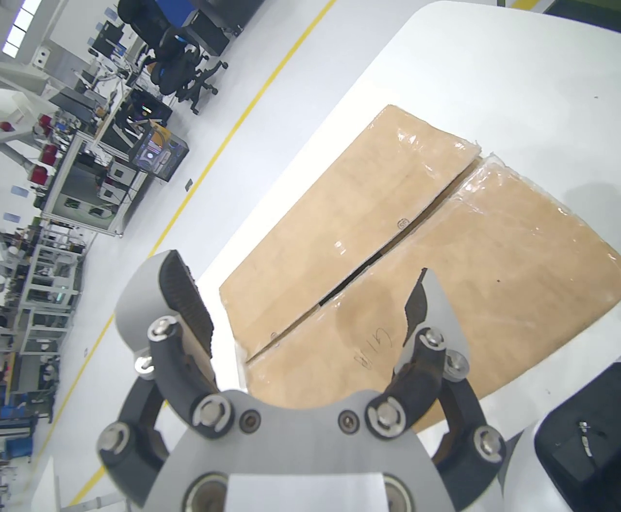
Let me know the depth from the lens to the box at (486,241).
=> 15.6 cm
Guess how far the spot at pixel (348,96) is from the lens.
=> 48.5 cm
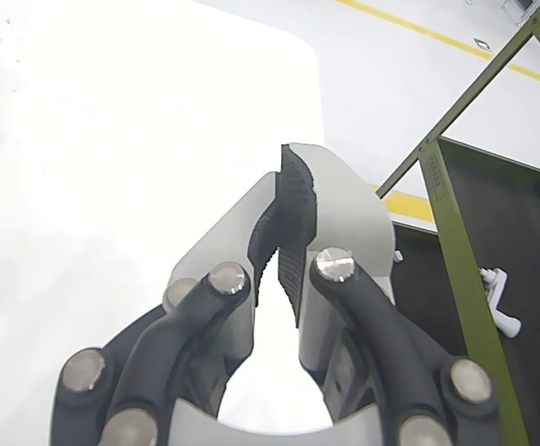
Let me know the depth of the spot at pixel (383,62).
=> 184.1 cm
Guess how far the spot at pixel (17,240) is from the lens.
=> 29.0 cm
